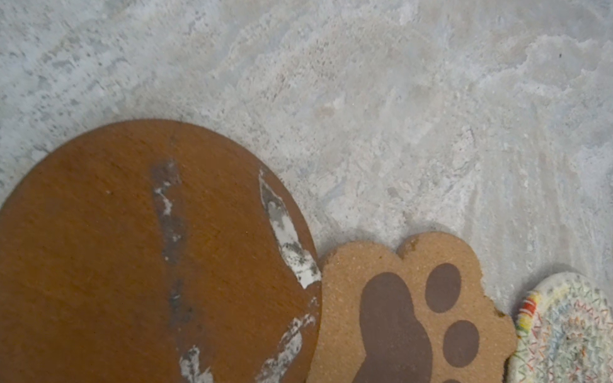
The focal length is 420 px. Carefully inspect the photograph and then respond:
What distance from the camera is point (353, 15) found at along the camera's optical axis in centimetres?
21.0

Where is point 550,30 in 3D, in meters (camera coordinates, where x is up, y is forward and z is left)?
(0.091, 0.292, -0.150)

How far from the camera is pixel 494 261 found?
0.23 m

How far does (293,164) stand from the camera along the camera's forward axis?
0.18 m

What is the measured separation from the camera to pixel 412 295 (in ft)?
0.61

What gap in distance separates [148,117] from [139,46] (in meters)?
0.02

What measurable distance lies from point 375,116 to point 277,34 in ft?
0.18

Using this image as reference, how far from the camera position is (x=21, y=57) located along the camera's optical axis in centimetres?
13.4

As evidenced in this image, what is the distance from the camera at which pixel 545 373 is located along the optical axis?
0.726 feet

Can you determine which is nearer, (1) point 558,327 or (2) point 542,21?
(1) point 558,327

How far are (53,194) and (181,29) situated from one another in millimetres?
78

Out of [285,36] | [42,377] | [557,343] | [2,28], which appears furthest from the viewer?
[557,343]

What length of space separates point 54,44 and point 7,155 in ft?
0.12

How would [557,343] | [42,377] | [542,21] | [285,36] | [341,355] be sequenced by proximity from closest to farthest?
[42,377], [341,355], [285,36], [557,343], [542,21]

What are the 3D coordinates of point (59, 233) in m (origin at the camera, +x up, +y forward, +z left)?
(-0.011, 0.115, 0.070)

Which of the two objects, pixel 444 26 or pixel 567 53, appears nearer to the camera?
pixel 444 26

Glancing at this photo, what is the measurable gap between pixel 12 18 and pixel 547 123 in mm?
274

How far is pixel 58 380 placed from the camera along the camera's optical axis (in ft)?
0.35

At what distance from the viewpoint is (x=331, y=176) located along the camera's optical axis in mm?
186

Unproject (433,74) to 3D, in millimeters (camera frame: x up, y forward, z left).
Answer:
(54, 230, -63)

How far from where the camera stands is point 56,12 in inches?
5.64

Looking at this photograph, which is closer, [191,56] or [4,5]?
[4,5]

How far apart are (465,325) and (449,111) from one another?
4.02 inches
